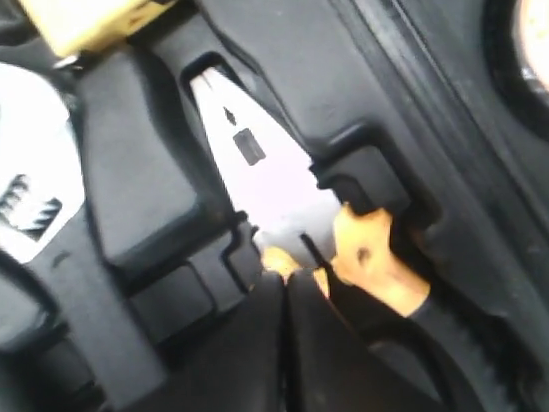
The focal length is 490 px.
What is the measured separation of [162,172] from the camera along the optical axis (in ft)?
0.430

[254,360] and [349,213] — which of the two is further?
[349,213]

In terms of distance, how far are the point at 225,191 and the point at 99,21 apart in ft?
0.181

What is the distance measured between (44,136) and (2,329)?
60 mm

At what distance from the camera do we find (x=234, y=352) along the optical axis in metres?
0.080

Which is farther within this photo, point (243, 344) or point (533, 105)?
point (533, 105)

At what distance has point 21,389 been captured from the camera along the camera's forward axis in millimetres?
157

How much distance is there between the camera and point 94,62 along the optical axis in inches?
5.17

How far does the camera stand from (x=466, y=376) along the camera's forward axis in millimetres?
135

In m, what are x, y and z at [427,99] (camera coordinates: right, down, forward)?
(0.036, -0.025, 0.117)

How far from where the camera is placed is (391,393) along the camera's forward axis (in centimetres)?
6.8

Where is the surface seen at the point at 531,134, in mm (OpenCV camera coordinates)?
(61, -17, 117)

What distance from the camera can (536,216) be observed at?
0.390 feet

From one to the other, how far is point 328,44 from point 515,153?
0.051m

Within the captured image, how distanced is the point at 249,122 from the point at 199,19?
0.034 meters

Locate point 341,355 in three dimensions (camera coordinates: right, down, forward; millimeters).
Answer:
(11, 24, 79)

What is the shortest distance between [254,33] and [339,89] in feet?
0.082

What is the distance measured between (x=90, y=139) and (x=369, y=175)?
0.078 metres

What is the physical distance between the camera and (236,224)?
0.486 ft

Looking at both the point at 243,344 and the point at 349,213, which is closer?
the point at 243,344

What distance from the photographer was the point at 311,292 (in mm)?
103

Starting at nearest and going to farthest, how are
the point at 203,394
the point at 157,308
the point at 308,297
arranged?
the point at 203,394
the point at 308,297
the point at 157,308

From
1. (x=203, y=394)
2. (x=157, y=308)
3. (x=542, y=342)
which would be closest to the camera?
(x=203, y=394)
